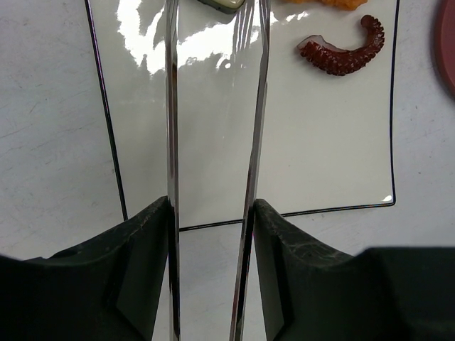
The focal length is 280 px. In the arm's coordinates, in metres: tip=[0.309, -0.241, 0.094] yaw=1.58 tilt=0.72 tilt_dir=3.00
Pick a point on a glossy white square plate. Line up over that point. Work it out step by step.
Glossy white square plate: at (325, 161)
Where the gripper would land: (204, 179)
Error right in the picture: about 0.098 m
Error up in the picture: about 0.012 m
Picture right, in the arm's axes = (cos(yaw), sin(yaw)) = (cos(1.58), sin(1.58)) = (-0.009, 1.000)
Picture up, in the arm's axes = (-sin(yaw), cos(yaw)) = (-1.000, -0.009)
Move = error right * picture right + error up * picture up = 0.098 * (-0.009, 1.000) + 0.012 * (-1.000, -0.009) = (-0.013, 0.098) m
Target = tip + move = (0.309, -0.241) + (-0.013, 0.098) = (0.296, -0.143) m
Length of the move = sqrt((-0.013)^2 + 0.098^2) = 0.099 m
Lined up before the move (within 0.02 m)? 0.099 >= 0.02, so no
